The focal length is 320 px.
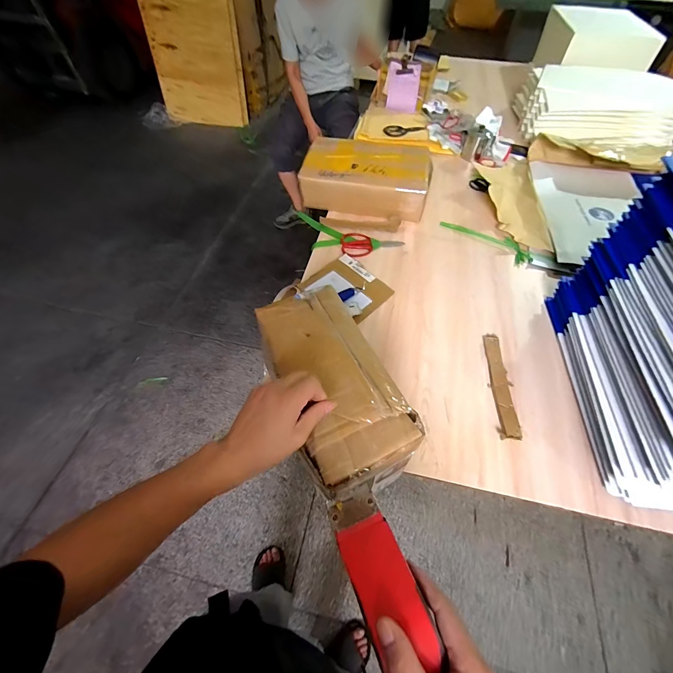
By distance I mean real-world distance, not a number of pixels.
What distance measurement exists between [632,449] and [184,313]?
1.838m

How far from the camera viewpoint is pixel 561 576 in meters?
1.179

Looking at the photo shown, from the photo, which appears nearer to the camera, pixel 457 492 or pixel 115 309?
pixel 457 492

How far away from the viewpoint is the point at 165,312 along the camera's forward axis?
5.766 feet

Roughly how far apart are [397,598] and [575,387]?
2.096ft

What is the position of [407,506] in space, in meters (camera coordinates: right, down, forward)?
(0.284, 0.677, 1.288)

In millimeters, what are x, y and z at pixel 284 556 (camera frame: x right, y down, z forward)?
(-188, 795, 1167)

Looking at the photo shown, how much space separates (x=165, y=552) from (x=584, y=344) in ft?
4.699

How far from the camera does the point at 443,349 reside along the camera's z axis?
0.758 m

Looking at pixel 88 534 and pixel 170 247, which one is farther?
pixel 170 247

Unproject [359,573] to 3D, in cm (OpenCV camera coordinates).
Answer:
(2.1, 22.4, 30.5)

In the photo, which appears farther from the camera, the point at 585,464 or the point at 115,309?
the point at 115,309

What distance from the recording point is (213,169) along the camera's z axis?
7.807 feet

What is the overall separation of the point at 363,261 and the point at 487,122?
86.0 cm

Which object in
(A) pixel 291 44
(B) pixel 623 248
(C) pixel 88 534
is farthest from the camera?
(A) pixel 291 44

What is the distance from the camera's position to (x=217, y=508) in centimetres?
124.9

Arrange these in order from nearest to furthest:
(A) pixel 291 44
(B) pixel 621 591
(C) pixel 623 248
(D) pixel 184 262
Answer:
(C) pixel 623 248, (B) pixel 621 591, (A) pixel 291 44, (D) pixel 184 262

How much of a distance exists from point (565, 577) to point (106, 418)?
75.74 inches

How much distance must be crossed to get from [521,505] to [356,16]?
234.6 cm

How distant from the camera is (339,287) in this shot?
2.711 feet

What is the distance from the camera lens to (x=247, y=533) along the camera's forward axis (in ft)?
4.004

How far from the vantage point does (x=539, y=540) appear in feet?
4.036

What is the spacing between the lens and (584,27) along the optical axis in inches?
52.59
